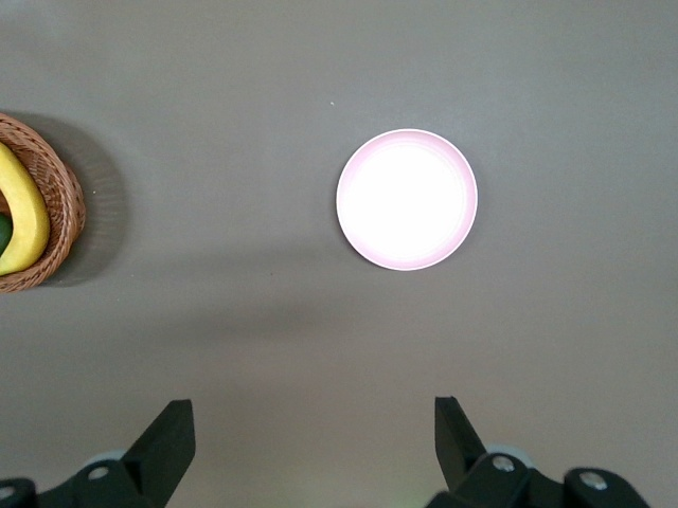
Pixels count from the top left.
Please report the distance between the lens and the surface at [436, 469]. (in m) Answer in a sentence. Measured from the camera, the surface at [436, 469] is 0.667m away.
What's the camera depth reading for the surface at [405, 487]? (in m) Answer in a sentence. The camera is separated from the surface at [405, 487] by 0.673m.
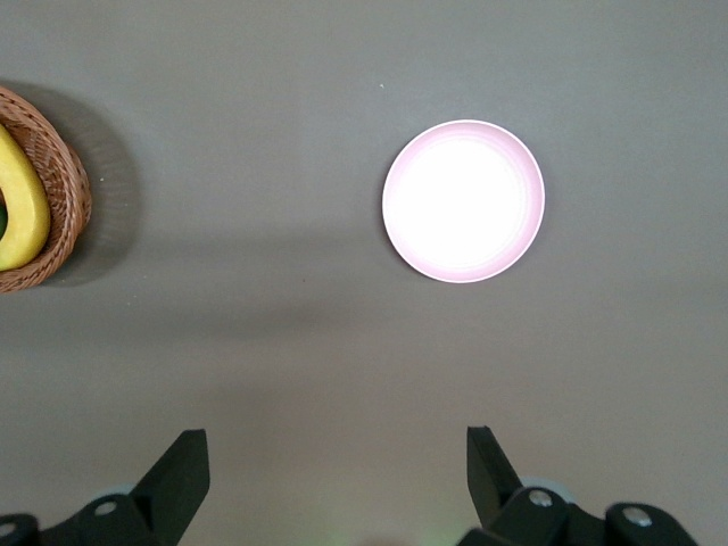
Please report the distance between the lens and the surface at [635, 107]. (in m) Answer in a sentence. Measured from the camera, the surface at [635, 107] is 0.532m away.
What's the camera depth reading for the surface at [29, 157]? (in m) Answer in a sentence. The camera is separated from the surface at [29, 157] by 0.543m.
